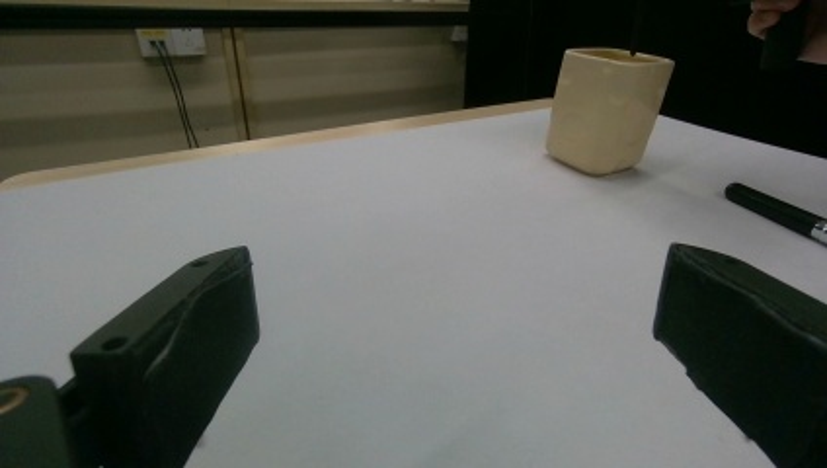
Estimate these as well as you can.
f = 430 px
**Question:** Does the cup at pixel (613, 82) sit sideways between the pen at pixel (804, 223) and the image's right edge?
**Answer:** No

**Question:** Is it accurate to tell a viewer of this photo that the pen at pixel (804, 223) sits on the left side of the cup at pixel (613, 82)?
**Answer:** No

